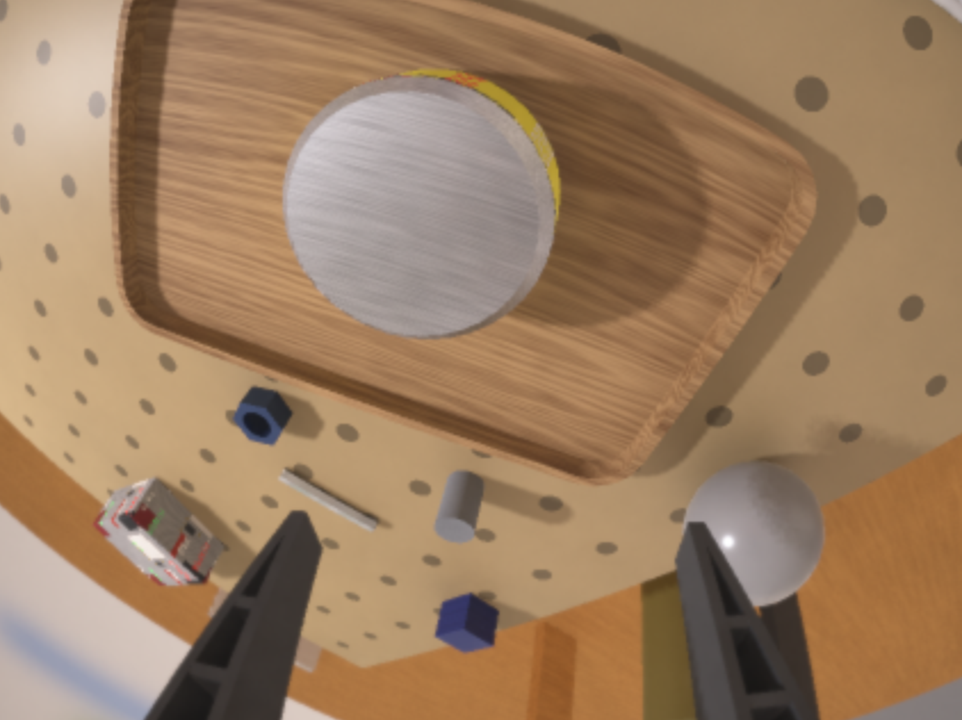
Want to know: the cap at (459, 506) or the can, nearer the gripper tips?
can

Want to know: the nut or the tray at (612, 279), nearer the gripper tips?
tray

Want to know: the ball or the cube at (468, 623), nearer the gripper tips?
ball

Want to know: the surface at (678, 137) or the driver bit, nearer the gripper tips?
surface at (678, 137)

